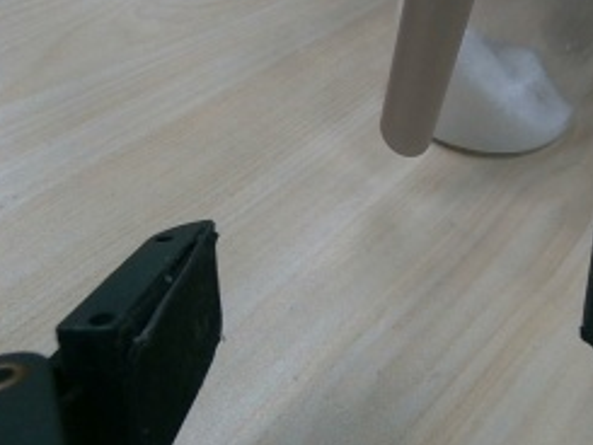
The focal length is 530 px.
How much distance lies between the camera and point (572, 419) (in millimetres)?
133

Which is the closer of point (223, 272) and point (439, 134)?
point (223, 272)

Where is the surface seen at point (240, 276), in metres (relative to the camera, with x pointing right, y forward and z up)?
(-0.016, 0.162, -0.016)

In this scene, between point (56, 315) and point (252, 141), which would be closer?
point (56, 315)

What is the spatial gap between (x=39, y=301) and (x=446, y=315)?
4.58 inches

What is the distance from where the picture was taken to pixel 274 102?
0.698ft

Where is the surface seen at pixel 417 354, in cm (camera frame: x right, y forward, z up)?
(3.4, 14.6, -3.7)

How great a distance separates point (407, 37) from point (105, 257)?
10.9 centimetres

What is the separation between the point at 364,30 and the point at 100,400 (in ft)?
0.72

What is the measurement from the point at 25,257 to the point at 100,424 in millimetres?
113

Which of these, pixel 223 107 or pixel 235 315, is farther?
pixel 223 107

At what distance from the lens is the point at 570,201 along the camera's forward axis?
180 millimetres

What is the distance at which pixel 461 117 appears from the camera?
7.23 inches

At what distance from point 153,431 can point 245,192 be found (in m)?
0.12

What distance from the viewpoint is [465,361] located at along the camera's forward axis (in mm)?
144

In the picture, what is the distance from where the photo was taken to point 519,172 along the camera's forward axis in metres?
0.19

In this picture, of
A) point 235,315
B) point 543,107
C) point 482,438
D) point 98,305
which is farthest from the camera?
point 543,107

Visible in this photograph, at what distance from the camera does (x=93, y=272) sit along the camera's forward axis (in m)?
0.16

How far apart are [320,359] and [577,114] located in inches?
6.09

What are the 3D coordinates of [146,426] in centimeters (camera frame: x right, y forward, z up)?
(-1.9, 7.1, -2.6)

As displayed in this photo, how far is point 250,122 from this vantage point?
0.673 feet

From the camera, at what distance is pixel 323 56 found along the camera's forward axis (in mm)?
233

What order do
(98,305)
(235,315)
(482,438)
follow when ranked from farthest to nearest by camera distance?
(235,315), (482,438), (98,305)
